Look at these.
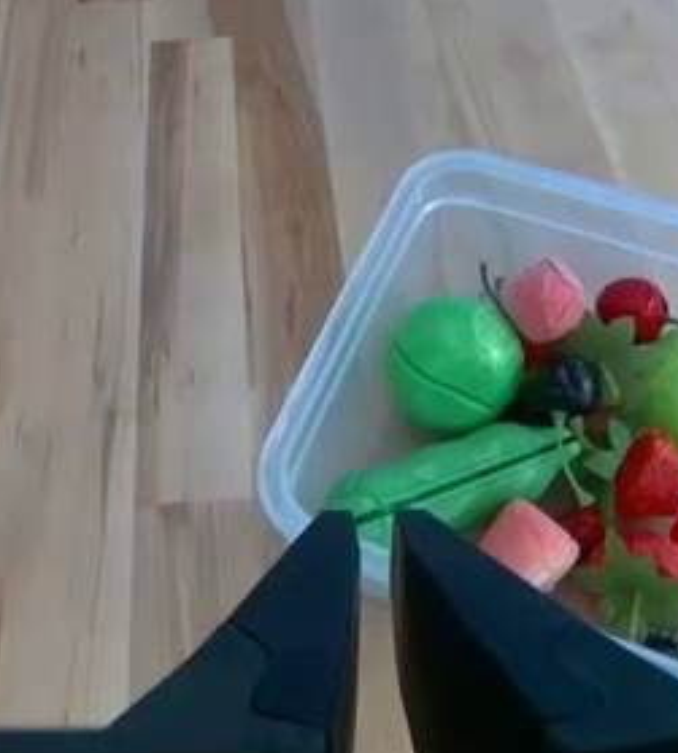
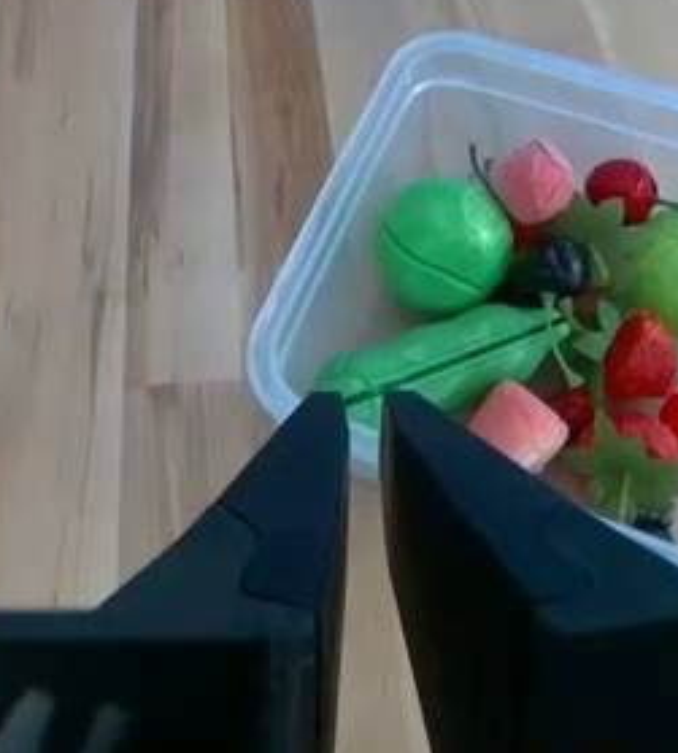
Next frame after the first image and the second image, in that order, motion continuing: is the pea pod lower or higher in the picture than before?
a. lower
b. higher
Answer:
b. higher
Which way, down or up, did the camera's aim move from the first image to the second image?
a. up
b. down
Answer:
b. down
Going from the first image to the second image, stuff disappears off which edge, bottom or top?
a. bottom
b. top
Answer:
b. top
